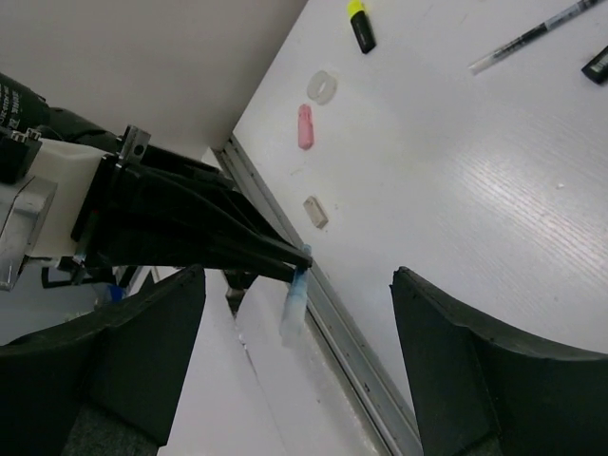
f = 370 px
Depth difference? the spot at (382, 81) vs. the spot at (528, 18).
=> Approximately 13.8 centimetres.
What's the range from the camera to the thin pen near (531, 37)?
=> Approximately 40.1 centimetres.
The thin pen near (531, 37) and the spot at (386, 233): distance?
=> Approximately 27.2 centimetres.
What is the depth value of the spot at (594, 341)?
=> Approximately 31.4 centimetres.
